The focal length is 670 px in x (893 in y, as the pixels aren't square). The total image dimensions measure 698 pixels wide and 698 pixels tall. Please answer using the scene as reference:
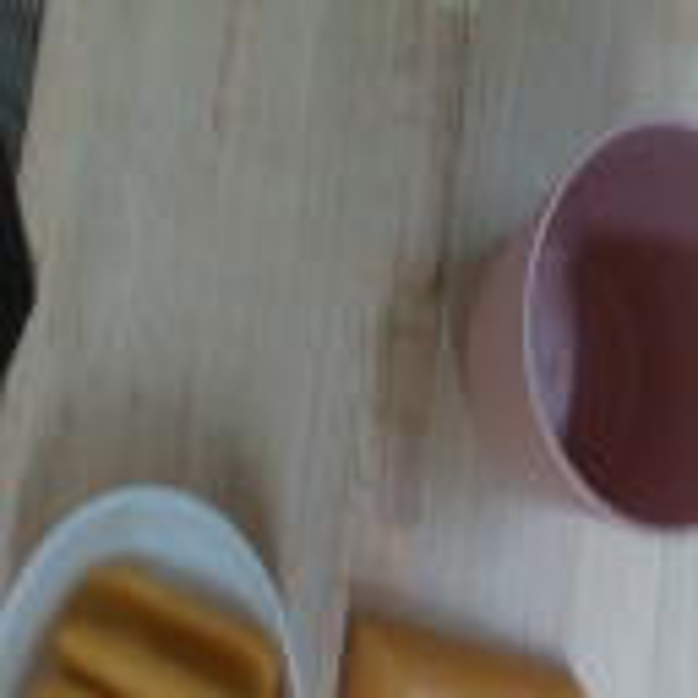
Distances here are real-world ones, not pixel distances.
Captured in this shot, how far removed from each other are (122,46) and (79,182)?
4.9cm

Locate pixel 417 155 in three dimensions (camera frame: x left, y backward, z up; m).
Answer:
(-0.029, -0.296, 0.063)

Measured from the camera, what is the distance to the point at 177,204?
0.968ft

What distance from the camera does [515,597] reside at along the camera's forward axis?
279mm

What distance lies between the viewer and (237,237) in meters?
0.294

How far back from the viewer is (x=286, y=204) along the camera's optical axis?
0.968 ft

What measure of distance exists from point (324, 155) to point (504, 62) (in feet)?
0.278

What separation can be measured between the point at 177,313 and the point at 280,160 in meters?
0.067

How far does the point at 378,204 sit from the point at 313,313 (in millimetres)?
46

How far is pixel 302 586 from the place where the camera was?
28.2 cm

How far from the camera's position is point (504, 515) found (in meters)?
0.280

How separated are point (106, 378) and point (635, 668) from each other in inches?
9.22

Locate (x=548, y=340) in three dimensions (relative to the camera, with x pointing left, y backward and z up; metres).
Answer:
(-0.085, -0.290, 0.002)

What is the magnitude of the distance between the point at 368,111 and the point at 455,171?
0.043 m

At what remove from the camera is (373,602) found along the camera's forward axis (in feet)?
0.922

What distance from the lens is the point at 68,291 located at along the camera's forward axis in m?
0.292

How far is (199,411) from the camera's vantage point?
0.945 feet

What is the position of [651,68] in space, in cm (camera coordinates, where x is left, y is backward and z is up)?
(-13.2, -29.7, 9.1)
